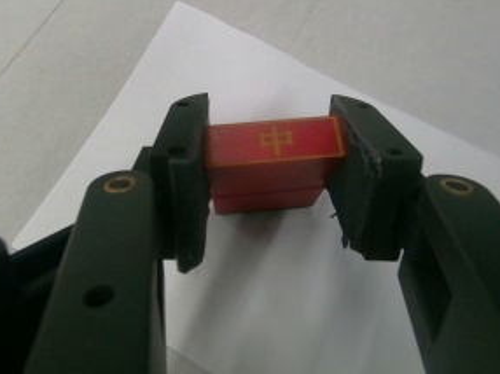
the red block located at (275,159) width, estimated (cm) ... 3.4
